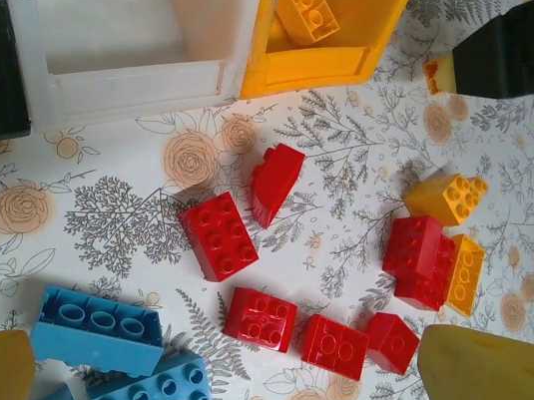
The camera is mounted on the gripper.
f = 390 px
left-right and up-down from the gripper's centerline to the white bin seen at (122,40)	left 63 millimeters, up 58 millimeters
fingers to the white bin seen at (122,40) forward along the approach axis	197 millimeters
